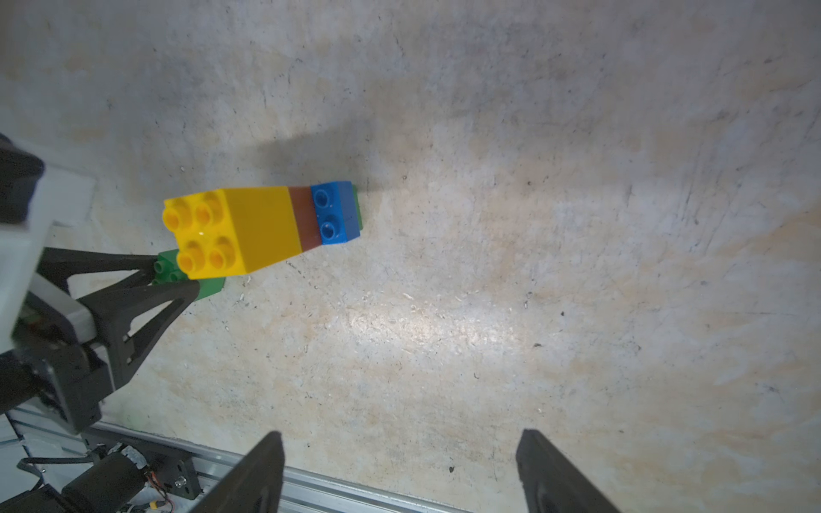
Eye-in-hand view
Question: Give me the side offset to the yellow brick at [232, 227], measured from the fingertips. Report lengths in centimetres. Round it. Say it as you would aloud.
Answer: Left: seven centimetres

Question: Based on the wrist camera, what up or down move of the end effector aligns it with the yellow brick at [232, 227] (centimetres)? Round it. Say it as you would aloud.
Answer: Up: five centimetres

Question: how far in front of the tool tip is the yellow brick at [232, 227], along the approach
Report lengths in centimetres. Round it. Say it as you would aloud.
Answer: Four centimetres

